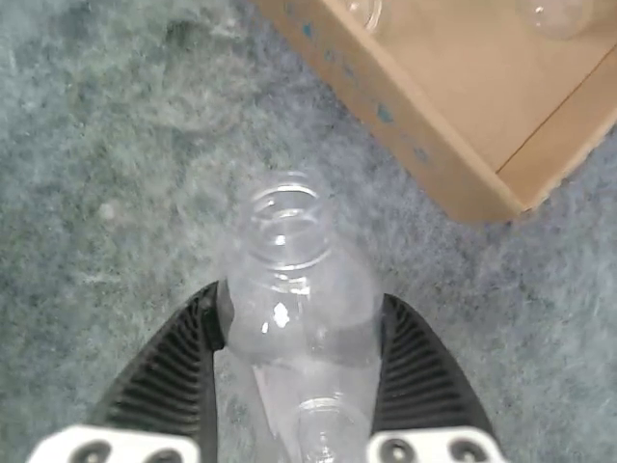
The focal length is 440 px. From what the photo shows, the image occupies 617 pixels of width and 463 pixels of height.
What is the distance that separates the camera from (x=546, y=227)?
21.7 centimetres

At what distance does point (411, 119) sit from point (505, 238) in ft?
0.286

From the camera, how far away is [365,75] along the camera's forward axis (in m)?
0.169

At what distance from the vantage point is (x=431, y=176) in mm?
194

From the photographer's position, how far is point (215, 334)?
121mm

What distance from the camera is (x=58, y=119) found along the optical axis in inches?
7.62

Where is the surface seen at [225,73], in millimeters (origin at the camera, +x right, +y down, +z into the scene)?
(-36, -72, 201)

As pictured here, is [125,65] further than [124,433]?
Yes

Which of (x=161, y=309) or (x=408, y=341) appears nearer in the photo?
(x=408, y=341)

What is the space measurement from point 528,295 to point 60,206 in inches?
8.81

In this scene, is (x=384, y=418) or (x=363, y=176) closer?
(x=384, y=418)

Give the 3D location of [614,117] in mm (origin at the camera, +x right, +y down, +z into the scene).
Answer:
(119, -44, 168)

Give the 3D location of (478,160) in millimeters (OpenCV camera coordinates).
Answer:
(64, -26, 161)

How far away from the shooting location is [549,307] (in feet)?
0.713

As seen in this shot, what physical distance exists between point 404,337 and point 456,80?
0.150 metres

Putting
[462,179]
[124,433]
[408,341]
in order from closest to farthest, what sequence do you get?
[124,433], [408,341], [462,179]

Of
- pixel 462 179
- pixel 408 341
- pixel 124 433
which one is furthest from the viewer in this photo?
pixel 462 179

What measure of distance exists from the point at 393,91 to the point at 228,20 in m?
0.089

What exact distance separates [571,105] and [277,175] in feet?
0.471

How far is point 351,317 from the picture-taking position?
119 mm

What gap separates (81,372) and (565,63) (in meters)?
0.272

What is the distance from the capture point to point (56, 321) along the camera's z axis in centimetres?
19.3

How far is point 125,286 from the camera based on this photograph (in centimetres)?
19.6
